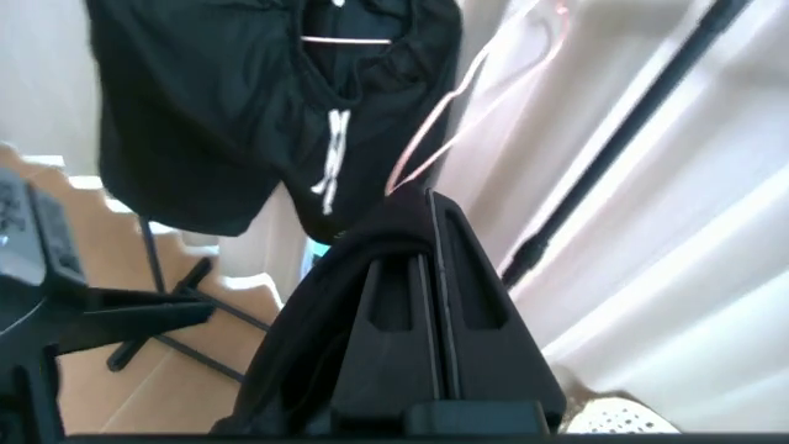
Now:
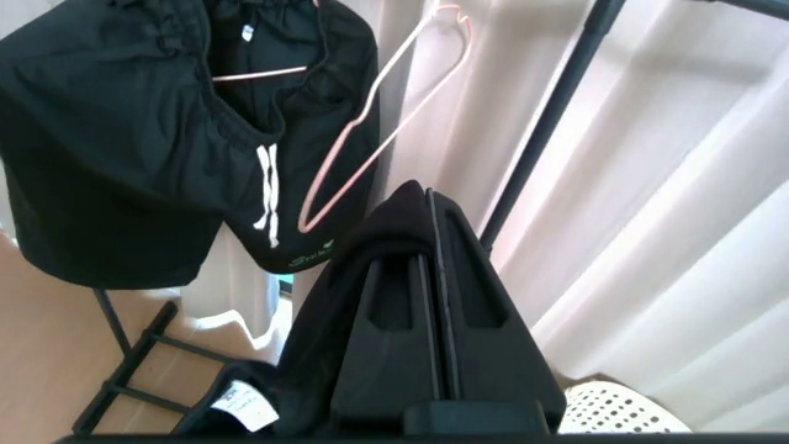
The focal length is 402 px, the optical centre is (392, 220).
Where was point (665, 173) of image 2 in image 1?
[737, 195]
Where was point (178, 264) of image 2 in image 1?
[233, 215]
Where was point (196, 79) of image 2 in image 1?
[286, 35]
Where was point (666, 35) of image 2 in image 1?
[767, 48]
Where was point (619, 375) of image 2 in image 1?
[642, 395]
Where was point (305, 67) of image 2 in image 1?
[388, 40]
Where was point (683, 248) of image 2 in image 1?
[741, 277]
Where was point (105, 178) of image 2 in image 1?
[185, 120]
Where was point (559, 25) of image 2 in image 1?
[653, 25]
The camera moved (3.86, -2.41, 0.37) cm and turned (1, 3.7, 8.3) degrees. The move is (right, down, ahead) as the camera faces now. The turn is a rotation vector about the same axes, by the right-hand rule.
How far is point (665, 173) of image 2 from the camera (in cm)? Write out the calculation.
Match in image 1: (737, 195)
Lens distortion: small
With the camera's turn undone = (737, 195) rotated by (-1, -3.7, -8.3) degrees = (688, 158)
Disparity in x = 688 - 665 = 23 px
Pixels from centre = 688 - 392 = 296 px
Depth = (focal length * move right - pixels from centre * move ahead) / disparity = (402 * 3.86 - 296 * 0.37) / 23 = (1551.72 - 109.52) / 23 = 1442.2 / 23 = 62.7 cm
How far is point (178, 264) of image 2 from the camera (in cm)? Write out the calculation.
Match in image 1: (233, 215)
Lens distortion: small
With the camera's turn undone = (233, 215) rotated by (-1, -3.7, -8.3) degrees = (204, 248)
Disparity in x = 204 - 178 = 26 px
Pixels from centre = 204 - 392 = -188 px
Depth = (focal length * move right - pixels from centre * move ahead) / disparity = (402 * 3.86 - (-188) * 0.37) / 26 = (1551.72 - (-69.56)) / 26 = 1621.28 / 26 = 62.4 cm
